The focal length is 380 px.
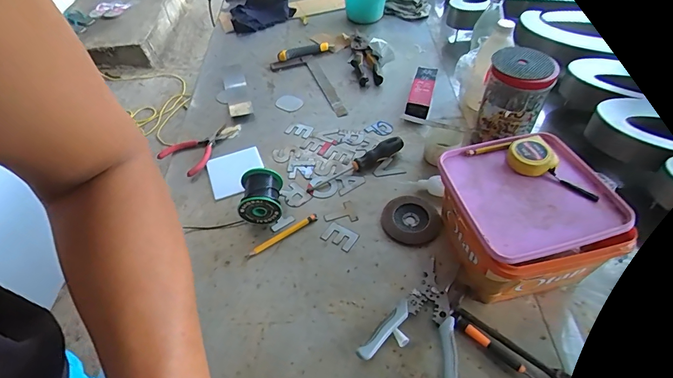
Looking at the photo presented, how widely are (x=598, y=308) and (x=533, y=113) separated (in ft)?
1.085

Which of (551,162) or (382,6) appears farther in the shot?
(382,6)

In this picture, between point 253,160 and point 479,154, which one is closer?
point 479,154

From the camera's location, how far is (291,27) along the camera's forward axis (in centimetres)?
107.5

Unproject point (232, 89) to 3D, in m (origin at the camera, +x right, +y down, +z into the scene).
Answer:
(-0.241, -0.231, 0.884)

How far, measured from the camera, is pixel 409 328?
517 mm

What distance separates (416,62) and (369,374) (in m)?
0.755

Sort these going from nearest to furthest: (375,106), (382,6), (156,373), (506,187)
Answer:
(156,373)
(506,187)
(375,106)
(382,6)

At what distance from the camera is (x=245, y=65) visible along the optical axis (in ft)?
3.098

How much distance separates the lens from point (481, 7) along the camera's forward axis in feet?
3.326

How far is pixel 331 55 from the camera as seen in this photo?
0.974m

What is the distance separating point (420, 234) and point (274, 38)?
69.6cm

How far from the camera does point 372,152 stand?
0.717 m

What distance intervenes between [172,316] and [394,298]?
35.8cm

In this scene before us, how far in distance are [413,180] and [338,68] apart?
0.398m

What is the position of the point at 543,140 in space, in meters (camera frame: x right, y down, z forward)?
(0.301, -0.071, 0.552)

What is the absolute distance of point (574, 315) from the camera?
535 millimetres

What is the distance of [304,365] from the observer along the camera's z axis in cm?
49.5

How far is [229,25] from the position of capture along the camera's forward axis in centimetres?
103.5

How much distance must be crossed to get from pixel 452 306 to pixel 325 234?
222 millimetres

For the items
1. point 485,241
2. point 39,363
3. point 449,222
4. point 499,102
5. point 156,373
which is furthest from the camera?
point 499,102

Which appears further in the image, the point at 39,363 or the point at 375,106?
the point at 375,106

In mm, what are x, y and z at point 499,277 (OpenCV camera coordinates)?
(202, 110, 472)
